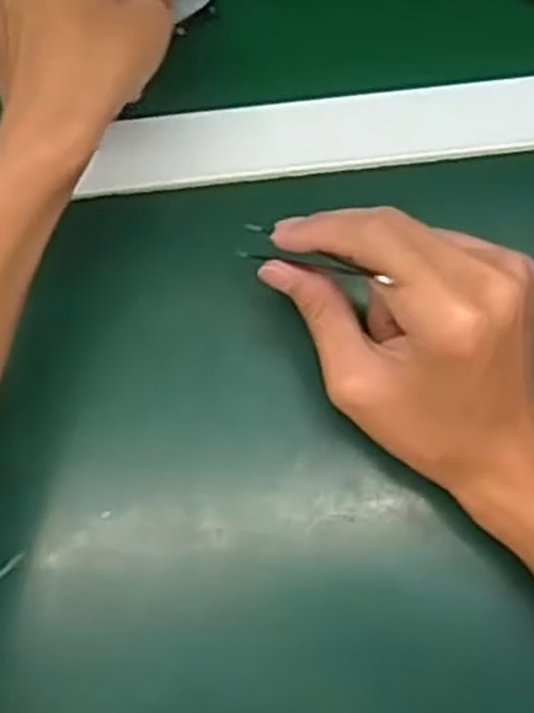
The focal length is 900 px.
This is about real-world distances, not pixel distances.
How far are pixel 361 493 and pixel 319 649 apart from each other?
2.75 inches

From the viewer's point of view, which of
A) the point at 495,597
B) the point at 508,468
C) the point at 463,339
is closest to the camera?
the point at 463,339

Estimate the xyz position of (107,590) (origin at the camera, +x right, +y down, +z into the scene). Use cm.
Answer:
(-7.1, 10.3, 41.7)

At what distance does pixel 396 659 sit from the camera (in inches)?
16.01

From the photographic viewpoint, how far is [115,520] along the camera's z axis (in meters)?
0.42

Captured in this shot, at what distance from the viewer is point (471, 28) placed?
1.603 feet

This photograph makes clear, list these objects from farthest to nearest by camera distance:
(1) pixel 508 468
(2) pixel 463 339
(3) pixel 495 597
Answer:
(3) pixel 495 597
(1) pixel 508 468
(2) pixel 463 339

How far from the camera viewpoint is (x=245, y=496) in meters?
0.43

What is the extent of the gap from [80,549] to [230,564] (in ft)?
0.22

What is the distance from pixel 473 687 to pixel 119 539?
0.545 feet

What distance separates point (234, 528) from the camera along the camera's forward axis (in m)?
0.42

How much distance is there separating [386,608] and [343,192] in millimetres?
198

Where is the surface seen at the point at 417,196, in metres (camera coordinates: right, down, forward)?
(0.077, -0.082, 0.452)

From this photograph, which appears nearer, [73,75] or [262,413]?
[73,75]

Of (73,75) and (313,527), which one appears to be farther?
(313,527)

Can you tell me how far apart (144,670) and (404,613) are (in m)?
0.12

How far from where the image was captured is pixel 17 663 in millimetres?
414

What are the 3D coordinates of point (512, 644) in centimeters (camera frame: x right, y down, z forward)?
(10.5, 12.1, 39.5)

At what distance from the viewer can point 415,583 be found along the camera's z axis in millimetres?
410

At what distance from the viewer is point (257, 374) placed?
0.43 meters

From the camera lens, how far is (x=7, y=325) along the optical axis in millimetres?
365

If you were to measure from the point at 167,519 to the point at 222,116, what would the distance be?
8.18 inches

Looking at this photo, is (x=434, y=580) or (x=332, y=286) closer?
(x=332, y=286)
